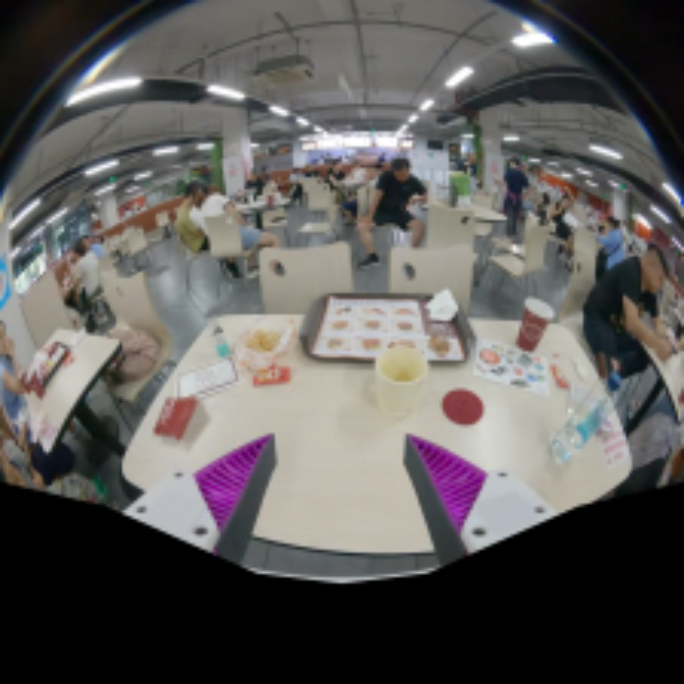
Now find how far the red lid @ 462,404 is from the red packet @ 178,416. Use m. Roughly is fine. 0.57 m
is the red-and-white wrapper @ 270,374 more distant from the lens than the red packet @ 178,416 Yes
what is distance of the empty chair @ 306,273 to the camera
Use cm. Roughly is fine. 96 cm
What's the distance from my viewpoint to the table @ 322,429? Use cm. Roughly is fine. 47 cm
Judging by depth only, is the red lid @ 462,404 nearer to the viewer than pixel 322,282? Yes
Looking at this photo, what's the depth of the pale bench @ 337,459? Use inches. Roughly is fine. 17 in
